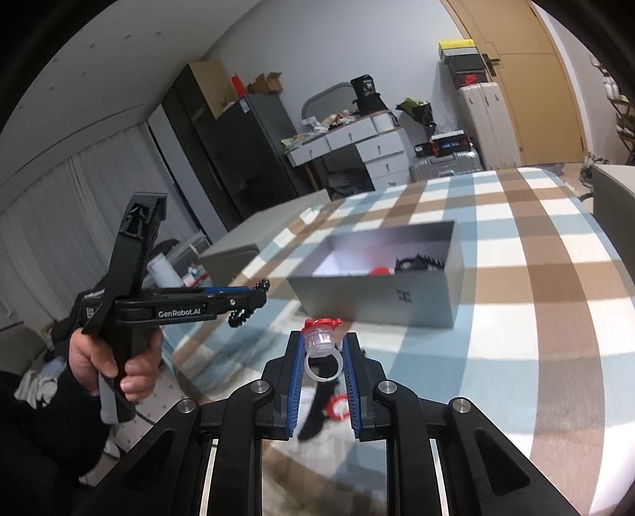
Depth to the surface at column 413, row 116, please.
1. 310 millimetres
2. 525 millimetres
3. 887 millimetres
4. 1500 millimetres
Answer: 4. 1500 millimetres
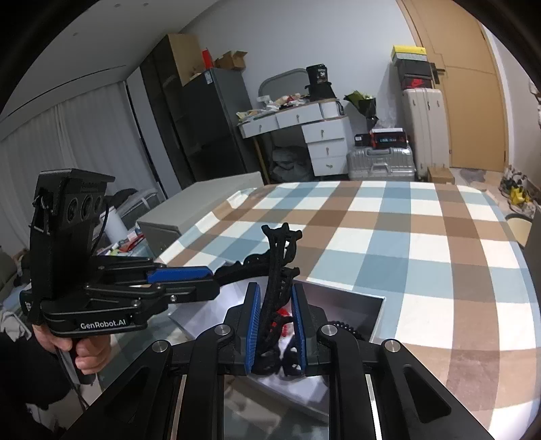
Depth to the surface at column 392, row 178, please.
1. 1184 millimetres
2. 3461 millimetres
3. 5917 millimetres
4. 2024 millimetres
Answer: 1. 1184 millimetres
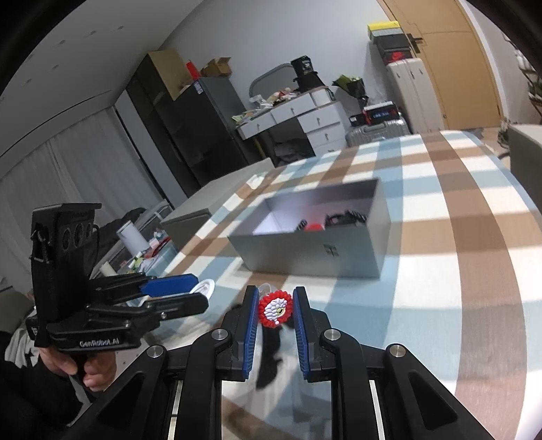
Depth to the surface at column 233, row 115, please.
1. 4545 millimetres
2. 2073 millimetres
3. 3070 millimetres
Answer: 2. 2073 millimetres
